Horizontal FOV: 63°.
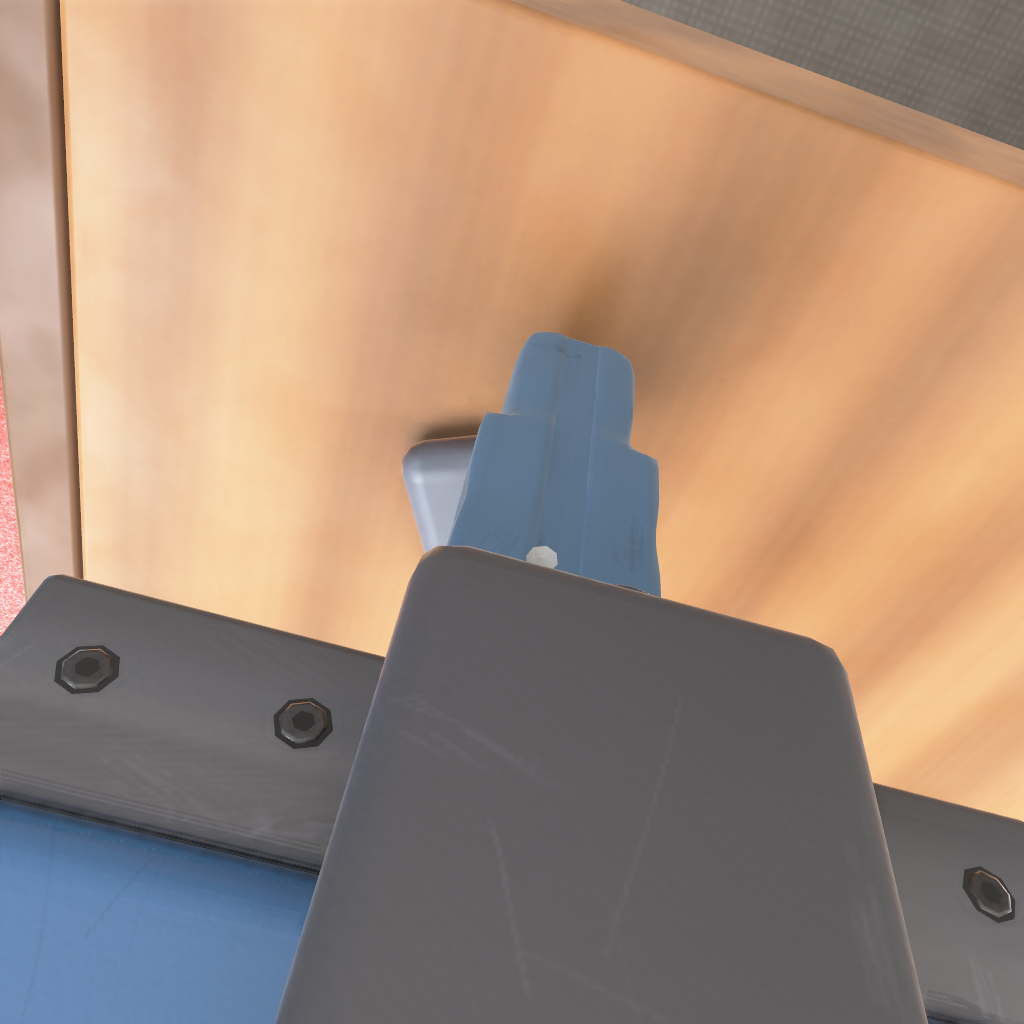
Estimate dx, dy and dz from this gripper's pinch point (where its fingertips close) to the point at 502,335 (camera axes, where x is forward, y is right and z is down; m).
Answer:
(0.006, -0.011, -0.014)

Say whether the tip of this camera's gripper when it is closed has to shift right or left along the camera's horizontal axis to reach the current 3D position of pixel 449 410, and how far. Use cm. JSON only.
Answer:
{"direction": "left", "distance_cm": 2.3}

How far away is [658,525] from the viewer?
7.63 inches

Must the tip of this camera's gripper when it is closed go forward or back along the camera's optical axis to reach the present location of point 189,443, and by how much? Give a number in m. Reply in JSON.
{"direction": "forward", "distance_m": 0.025}

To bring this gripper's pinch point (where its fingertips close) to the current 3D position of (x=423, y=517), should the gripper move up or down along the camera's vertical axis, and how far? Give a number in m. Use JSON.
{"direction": "down", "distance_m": 0.022}

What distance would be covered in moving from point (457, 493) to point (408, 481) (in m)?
0.011

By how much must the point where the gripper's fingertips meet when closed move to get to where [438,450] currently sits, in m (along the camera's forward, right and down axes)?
(0.015, -0.025, 0.008)

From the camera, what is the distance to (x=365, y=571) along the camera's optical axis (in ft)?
0.676

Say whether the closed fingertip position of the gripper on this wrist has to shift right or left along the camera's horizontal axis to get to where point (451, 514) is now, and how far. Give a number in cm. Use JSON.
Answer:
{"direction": "left", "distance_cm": 2.2}

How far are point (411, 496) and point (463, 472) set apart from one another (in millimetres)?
14

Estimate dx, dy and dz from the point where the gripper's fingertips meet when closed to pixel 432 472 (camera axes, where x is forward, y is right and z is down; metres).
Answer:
(0.014, -0.026, 0.013)

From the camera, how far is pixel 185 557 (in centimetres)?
20.4

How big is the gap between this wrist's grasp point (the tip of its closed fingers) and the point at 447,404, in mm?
29

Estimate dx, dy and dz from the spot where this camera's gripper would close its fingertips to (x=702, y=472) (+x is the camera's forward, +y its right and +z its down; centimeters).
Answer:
(2.7, 3.3, 1.2)

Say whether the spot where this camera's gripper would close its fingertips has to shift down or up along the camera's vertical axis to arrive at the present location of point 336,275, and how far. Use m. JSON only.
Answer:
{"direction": "up", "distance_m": 0.024}

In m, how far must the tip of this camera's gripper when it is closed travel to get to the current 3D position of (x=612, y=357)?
0.016

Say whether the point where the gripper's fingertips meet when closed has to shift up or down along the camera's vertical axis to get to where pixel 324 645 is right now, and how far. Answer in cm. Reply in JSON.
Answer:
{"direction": "down", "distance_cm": 3.3}

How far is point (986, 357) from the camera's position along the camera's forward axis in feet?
0.536

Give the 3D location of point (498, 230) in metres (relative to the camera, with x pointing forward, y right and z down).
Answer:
(0.149, -0.002, -0.051)

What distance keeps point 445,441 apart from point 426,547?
2.7cm
